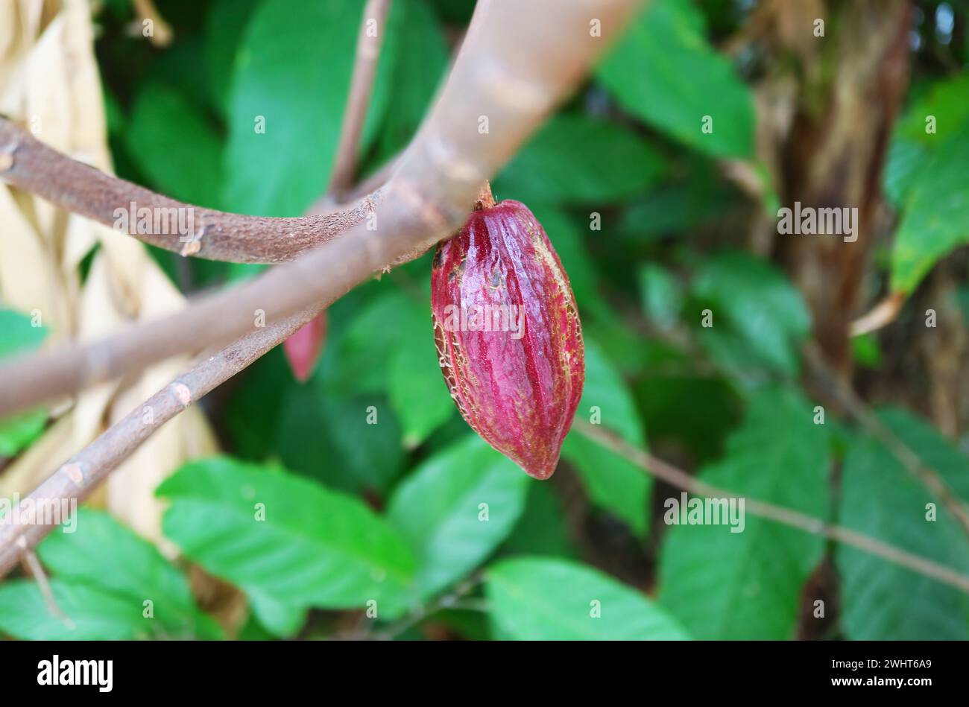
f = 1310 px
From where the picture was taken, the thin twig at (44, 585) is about 85.9 cm away.
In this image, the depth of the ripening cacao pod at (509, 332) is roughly 60.8 cm.
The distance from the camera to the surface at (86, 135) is 101.2 cm.
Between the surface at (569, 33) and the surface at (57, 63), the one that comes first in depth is the surface at (569, 33).
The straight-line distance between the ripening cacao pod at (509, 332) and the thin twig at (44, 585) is 42.4 cm.
